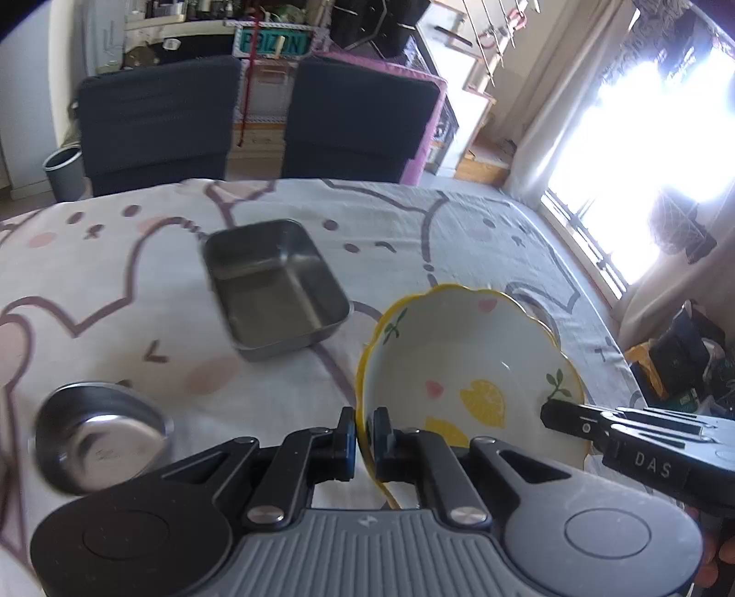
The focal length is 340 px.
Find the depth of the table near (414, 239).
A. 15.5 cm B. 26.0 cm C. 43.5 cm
C
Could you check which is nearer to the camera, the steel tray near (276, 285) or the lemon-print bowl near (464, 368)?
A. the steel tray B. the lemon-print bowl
B
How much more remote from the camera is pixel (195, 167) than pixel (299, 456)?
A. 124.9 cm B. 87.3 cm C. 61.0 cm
C
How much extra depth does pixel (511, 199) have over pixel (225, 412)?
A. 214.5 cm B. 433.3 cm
A
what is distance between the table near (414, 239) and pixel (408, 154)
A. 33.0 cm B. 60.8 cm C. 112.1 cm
B
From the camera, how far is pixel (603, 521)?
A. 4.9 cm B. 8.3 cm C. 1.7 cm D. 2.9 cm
A
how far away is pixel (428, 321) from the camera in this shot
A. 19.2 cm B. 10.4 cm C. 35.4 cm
A
